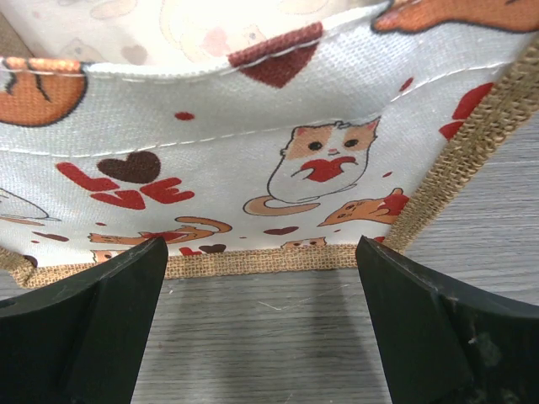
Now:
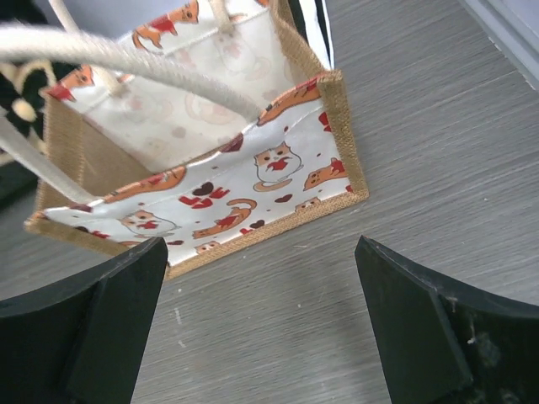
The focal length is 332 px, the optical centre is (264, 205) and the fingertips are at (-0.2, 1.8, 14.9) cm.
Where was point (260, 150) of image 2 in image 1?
[321, 116]
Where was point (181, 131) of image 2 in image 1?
[139, 55]
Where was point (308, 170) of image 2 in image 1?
[350, 197]
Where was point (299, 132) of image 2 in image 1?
[409, 111]
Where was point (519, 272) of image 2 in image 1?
out of view
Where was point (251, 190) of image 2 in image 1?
[237, 209]
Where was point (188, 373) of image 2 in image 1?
out of view
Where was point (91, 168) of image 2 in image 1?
out of view
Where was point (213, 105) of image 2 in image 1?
[209, 31]
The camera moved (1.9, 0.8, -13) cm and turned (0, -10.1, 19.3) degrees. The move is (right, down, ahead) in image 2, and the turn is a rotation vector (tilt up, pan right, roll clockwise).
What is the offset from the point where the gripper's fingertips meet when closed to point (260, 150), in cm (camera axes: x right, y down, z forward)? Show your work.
Same point in image 1: (321, 116)
Lens distortion: small
With the camera's turn undone = (321, 116) rotated by (0, 10.1, -19.3) degrees = (348, 88)
Disparity in x = 348 - 260 = 88 px
Pixels from centre = 348 - 264 = 84 px
Depth = (focal length * move right - pixels from centre * move ahead) / disparity = (332 * 1.9 - 84 * (-13)) / 88 = (630.8 - (-1092)) / 88 = 1722.8 / 88 = 19.6 cm
Right of the camera = (x - centre x) * depth / focal length = (260 - 264) * 19.6 / 332 = -0.2 cm
Down from the camera = (y - centre y) * depth / focal length = (150 - 205) * 19.6 / 332 = -3.2 cm
From the fingertips = (right, down, depth) - fingertips = (-0.2, -3.2, 19.6) - (-0.2, 1.8, 14.9) = (0.0, -5.0, 4.7) cm
If I closed now, would that point be between the fingertips? no
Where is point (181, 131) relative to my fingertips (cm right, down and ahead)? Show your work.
Same point in image 1: (139, 55)
Lens distortion: small
With the camera's turn undone = (139, 55) rotated by (0, 10.1, -19.3) degrees = (162, 101)
Disparity in y = 101 - 131 = -30 px
Pixels from centre = 101 - 205 = -104 px
Depth = (focal length * move down - pixels from centre * move ahead) / disparity = (332 * 0.8 - (-104) * (-13)) / (-30) = (265.6 - 1352) / (-30) = -1086.4 / (-30) = 36.2 cm
Right of the camera = (x - centre x) * depth / focal length = (181 - 264) * 36.2 / 332 = -9.1 cm
Down from the camera = (y - centre y) * depth / focal length = (131 - 205) * 36.2 / 332 = -8.1 cm
From the fingertips = (right, down, depth) - fingertips = (-9.1, -8.1, 36.2) - (-0.2, 1.8, 14.9) = (-8.9, -9.9, 21.3) cm
If I closed now, would that point be between the fingertips? no
